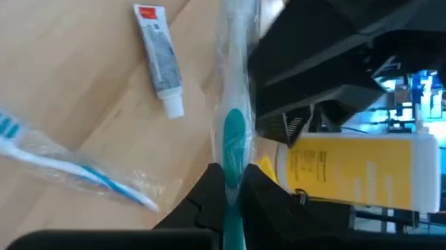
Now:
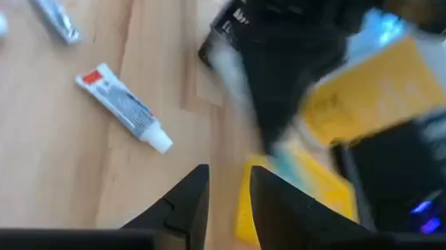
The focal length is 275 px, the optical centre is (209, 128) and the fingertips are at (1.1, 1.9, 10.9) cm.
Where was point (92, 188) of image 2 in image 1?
[95, 113]
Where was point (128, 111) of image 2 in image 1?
[162, 63]
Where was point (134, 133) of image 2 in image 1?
[157, 86]
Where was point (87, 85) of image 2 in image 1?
[140, 17]
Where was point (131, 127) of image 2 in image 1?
[157, 78]
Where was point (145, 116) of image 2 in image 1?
[174, 77]
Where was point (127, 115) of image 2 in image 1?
[160, 65]
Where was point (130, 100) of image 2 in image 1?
[169, 54]
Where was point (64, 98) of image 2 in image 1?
[115, 16]
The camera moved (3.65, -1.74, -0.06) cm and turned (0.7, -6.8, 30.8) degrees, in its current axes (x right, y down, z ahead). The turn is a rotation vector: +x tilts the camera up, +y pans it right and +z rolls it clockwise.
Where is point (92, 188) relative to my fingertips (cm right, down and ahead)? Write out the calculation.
In image 1: (95, 113)
Lens distortion: small
Without the rotation = (95, 113) rotated by (-0.7, 6.8, -30.8) degrees = (139, 166)
Shift in x = 139 - 92 = 47 px
Pixels from centre = 139 - 209 = -70 px
Depth = (focal length * move right - pixels from centre * move ahead) / shift = (275 * 3.65 - (-70) * (-0.06)) / 47 = (1003.75 - 4.2) / 47 = 999.55 / 47 = 21.3 cm
Right of the camera = (x - centre x) * depth / focal length = (92 - 209) * 21.3 / 275 = -9.1 cm
Down from the camera = (y - centre y) * depth / focal length = (188 - 128) * 21.3 / 275 = 4.6 cm
Offset = (right, down, depth) - fingertips = (-9.1, 4.6, 21.3) - (1.1, 1.9, 10.9) = (-10.2, 2.7, 10.4) cm
Would closing now pinch that exact spot? no
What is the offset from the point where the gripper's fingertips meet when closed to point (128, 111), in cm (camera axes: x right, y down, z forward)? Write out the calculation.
In image 1: (162, 63)
Lens distortion: small
Without the rotation = (162, 63) rotated by (-0.7, 6.8, -30.8) degrees = (169, 92)
Shift in x = 169 - 128 = 41 px
Pixels from centre = 169 - 209 = -40 px
Depth = (focal length * move right - pixels from centre * move ahead) / shift = (275 * 3.65 - (-40) * (-0.06)) / 41 = (1003.75 - 2.4) / 41 = 1001.35 / 41 = 24.4 cm
Right of the camera = (x - centre x) * depth / focal length = (128 - 209) * 24.4 / 275 = -7.2 cm
Down from the camera = (y - centre y) * depth / focal length = (111 - 128) * 24.4 / 275 = -1.5 cm
Offset = (right, down, depth) - fingertips = (-7.2, -1.5, 24.4) - (1.1, 1.9, 10.9) = (-8.3, -3.4, 13.5) cm
Would closing now pinch that exact spot? no
